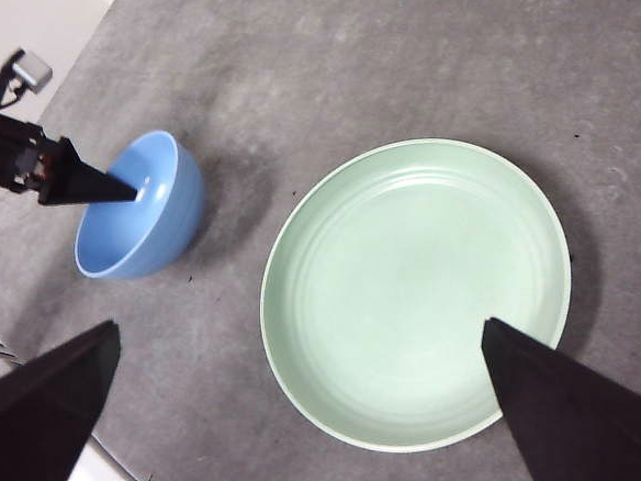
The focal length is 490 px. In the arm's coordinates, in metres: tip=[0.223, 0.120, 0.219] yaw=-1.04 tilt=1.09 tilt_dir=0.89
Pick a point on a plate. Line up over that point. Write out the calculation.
Plate: at (418, 294)
Going straight down, the gripper lands at: (510, 454)
Gap right in the image ~ -0.032 m
Gap up in the image ~ 0.094 m
Image right, in the arm's axes = (cos(yaw), sin(yaw)) = (cos(-1.04), sin(-1.04)) = (0.506, -0.862)
Image up, in the arm's axes = (-sin(yaw), cos(yaw)) = (0.862, 0.506)
Move = gap right * image right + gap up * image up = -0.032 * (0.506, -0.862) + 0.094 * (0.862, 0.506) = (0.065, 0.075) m
Goal = tip + move = (0.223, 0.120) + (0.065, 0.075) = (0.288, 0.195) m
Distance to move = sqrt(0.065**2 + 0.075**2) = 0.099 m
Lined up to begin with (within 0.02 m)? 0.099 >= 0.02, so no
